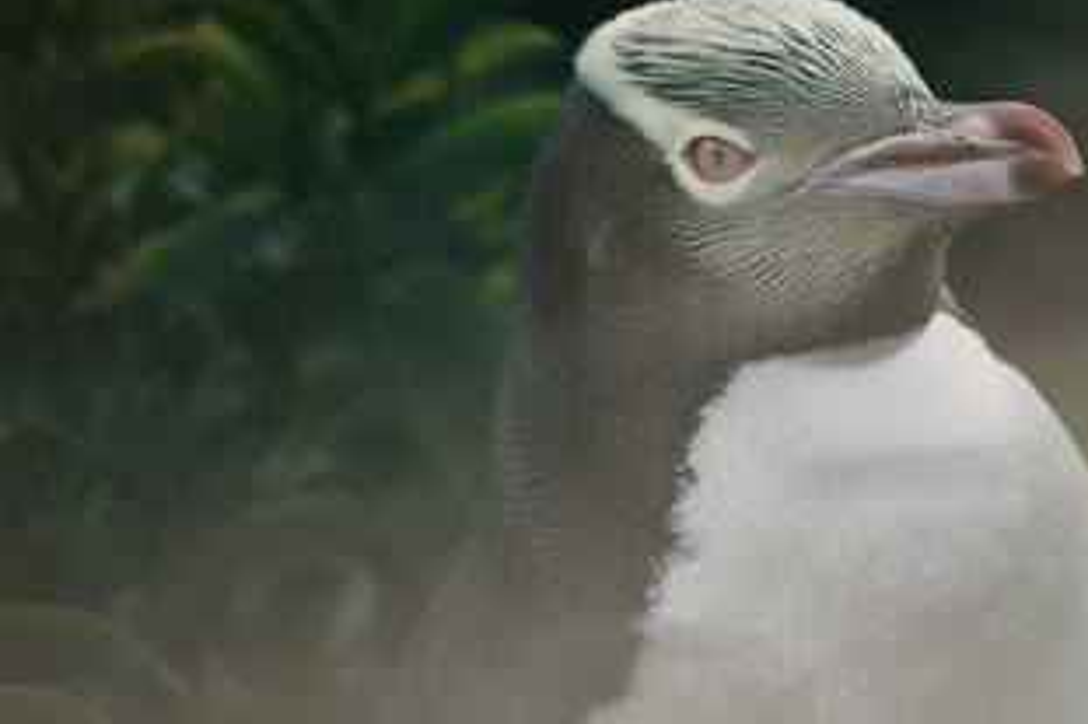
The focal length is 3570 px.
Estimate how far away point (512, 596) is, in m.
0.904
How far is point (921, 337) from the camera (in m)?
0.894
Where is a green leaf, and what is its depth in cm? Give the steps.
Pixel: (187, 253)
Endpoints: (82, 306), (278, 201)
Apparent size = sqrt((278 - 82)**2 + (306 - 201)**2) = 222 px
True size ~ 7.0 cm
Distance = focal length * true size / apparent size = 3570 * 7.0 / 222 = 112.6 cm
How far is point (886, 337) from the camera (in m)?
0.885
